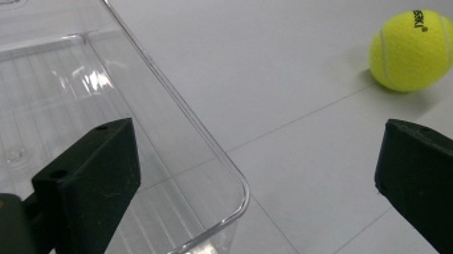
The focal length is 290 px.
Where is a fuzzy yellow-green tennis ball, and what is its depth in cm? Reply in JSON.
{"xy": [416, 42], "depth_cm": 22.0}
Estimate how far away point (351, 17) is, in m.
0.35
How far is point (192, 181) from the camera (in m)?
0.18
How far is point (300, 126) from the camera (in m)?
0.22
